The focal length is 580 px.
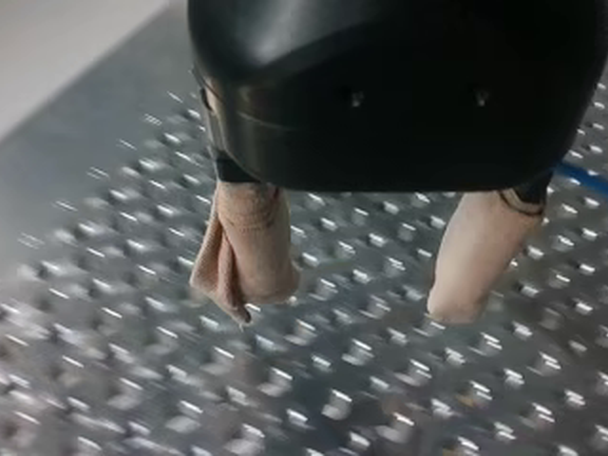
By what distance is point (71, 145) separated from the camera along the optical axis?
250mm

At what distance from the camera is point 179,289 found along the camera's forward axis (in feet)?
0.663

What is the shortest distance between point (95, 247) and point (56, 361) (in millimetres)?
47

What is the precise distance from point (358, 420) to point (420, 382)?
0.025 meters

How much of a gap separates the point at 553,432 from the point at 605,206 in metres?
0.116

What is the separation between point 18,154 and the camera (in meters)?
0.244

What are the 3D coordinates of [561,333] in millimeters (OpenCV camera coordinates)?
(91, 37, 199)

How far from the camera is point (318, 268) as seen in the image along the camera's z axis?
0.213 m

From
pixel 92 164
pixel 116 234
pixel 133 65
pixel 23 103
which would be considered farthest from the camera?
pixel 133 65

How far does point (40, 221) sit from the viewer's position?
0.722 ft

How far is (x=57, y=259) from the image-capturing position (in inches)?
8.19

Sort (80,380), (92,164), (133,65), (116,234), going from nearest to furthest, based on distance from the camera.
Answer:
(80,380), (116,234), (92,164), (133,65)

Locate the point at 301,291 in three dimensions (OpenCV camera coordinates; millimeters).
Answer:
(-1, 23, 205)

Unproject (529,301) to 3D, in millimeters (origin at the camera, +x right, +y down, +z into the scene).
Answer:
(83, 27, 208)

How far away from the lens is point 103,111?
26.8 centimetres

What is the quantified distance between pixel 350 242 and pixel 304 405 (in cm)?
7.0

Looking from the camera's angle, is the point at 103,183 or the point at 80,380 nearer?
the point at 80,380

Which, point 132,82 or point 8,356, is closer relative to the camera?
point 8,356

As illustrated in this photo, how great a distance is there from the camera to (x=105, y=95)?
0.276 m

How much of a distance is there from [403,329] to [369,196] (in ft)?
0.215

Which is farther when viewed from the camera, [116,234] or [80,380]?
[116,234]

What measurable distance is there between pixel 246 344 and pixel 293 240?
1.93 inches

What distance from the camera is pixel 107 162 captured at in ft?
0.803
